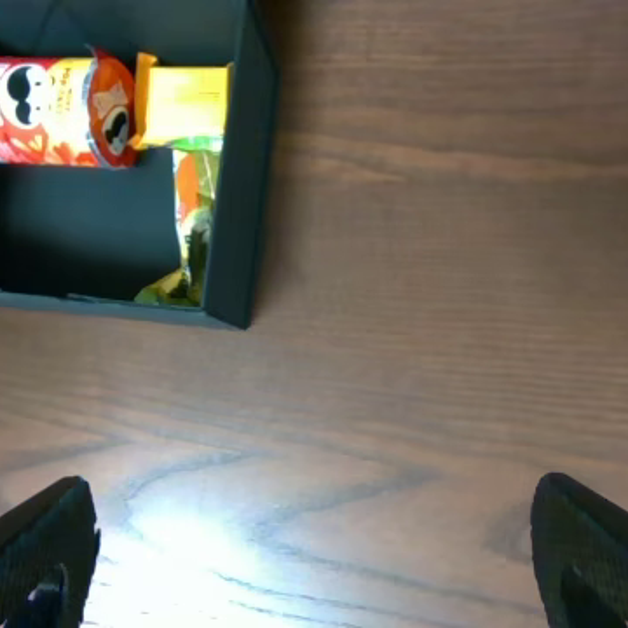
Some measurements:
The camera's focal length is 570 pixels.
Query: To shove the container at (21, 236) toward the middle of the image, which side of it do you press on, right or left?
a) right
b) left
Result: b) left
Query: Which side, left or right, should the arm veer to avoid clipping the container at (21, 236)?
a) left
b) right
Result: b) right
